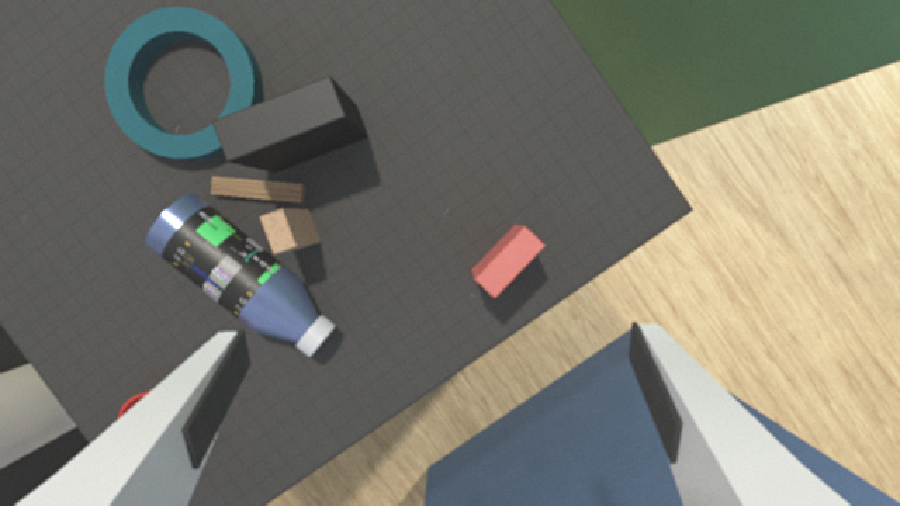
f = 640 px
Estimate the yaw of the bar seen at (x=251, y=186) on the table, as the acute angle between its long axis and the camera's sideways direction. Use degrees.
5°
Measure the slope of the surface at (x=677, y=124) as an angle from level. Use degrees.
90°
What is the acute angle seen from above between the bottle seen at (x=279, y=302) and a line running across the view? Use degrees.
39°
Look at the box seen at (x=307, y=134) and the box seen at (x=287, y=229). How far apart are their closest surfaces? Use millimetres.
35 millimetres
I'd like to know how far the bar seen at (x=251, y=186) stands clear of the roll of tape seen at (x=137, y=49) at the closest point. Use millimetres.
15 millimetres
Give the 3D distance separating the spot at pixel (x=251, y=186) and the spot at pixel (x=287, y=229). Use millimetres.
87 millimetres
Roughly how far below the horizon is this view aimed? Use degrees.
86°
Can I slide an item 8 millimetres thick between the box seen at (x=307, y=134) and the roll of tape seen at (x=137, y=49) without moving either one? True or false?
true
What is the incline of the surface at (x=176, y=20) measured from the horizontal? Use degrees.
0°
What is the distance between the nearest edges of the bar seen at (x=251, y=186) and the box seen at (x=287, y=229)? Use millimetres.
6 millimetres
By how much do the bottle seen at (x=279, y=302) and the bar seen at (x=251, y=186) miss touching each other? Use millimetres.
8 millimetres
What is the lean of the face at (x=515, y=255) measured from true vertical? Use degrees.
90°
